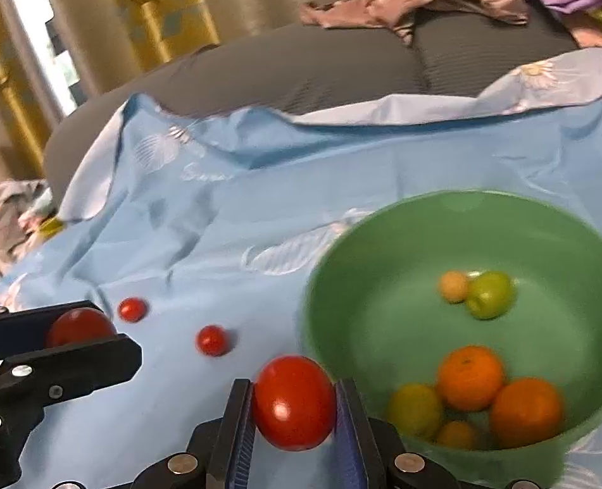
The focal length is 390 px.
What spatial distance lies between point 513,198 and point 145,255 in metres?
0.39

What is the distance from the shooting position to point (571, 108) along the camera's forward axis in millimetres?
424

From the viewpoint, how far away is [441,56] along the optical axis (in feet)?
1.73

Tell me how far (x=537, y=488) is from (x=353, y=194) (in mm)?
416

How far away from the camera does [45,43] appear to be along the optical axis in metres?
0.92

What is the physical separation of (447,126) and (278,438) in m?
0.54

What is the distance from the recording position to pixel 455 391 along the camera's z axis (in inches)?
7.95

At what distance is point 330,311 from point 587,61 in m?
0.52

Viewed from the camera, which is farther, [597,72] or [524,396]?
[597,72]

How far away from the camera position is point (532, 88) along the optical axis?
44.8cm

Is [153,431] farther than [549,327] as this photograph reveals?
Yes

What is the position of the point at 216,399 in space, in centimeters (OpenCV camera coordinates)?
(-6.6, 11.9, 28.0)

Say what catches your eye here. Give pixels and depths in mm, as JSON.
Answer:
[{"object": "bright red tomato", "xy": [295, 402], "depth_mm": 102}]

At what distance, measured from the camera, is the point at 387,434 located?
3.42 inches

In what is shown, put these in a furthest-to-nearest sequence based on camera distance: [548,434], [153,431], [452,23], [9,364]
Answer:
1. [452,23]
2. [153,431]
3. [548,434]
4. [9,364]

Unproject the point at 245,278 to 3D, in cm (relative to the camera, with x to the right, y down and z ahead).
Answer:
(-5.3, 3.2, 36.8)

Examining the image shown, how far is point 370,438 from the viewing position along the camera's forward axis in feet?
0.27

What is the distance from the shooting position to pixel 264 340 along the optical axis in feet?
1.04
